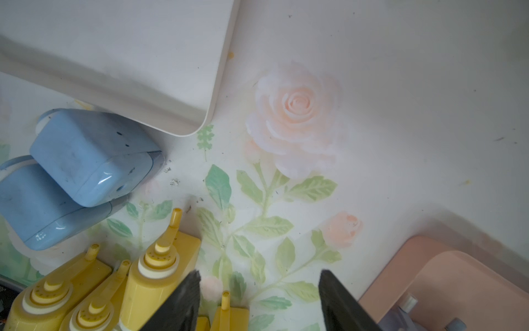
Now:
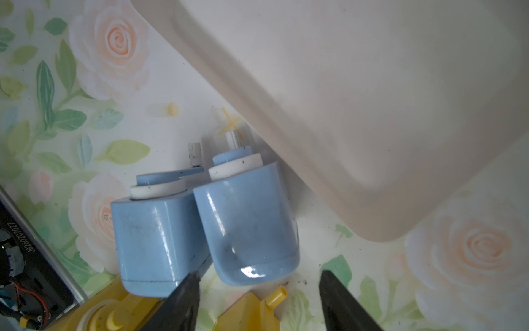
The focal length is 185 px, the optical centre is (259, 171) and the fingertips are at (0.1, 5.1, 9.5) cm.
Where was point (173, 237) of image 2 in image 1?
[35, 193]
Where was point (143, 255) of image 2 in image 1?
[23, 215]
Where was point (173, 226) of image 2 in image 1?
[31, 185]
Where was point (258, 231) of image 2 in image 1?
[76, 156]
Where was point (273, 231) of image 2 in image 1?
[85, 151]
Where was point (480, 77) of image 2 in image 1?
out of view
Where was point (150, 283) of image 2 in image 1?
[38, 233]
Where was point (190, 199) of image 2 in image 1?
[35, 164]
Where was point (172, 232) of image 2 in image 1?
[32, 190]
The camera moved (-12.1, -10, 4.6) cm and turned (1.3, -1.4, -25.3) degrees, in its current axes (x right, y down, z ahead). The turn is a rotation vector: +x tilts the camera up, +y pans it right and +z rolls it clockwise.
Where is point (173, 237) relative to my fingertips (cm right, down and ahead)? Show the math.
In image 1: (35, 193)
Lens distortion: small
Corrected for the turn = (35, 193) rotated by (-1.3, 1.4, 25.3) degrees = (57, 102)
Parallax in y = 102 - 237 = -135 px
Pixels from centre = 102 - 171 = -69 px
Depth = (focal length × move down - pixels from centre × move ahead) / parallax = (185 × (-10) - (-69) × 4.6) / (-135) = (-1850 - (-317.4)) / (-135) = -1532.6 / (-135) = 11.4 cm
Right of the camera ≈ -5.2 cm
Down from the camera ≈ 3.7 cm
From the fingertips = (right, down, depth) - fingertips = (-5.2, 3.7, 11.4) - (0.1, 5.1, 9.5) = (-5.3, -1.4, 1.9) cm
Would the fingertips close on that exact spot? no
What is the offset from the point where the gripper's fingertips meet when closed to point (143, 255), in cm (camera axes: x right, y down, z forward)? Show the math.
In image 1: (23, 215)
Lens distortion: small
Corrected for the turn = (23, 215) rotated by (-1.3, 1.4, 25.3) degrees = (37, 117)
Parallax in y = 117 - 255 = -138 px
Pixels from centre = 117 - 171 = -54 px
Depth = (focal length × move down - pixels from centre × move ahead) / parallax = (185 × (-10) - (-54) × 4.6) / (-138) = (-1850 - (-248.4)) / (-138) = -1601.6 / (-138) = 11.6 cm
Right of the camera ≈ -7.3 cm
Down from the camera ≈ 4.8 cm
From the fingertips = (right, down, depth) - fingertips = (-7.3, 4.8, 11.6) - (0.1, 5.1, 9.5) = (-7.4, -0.3, 2.1) cm
Would the fingertips close on that exact spot? no
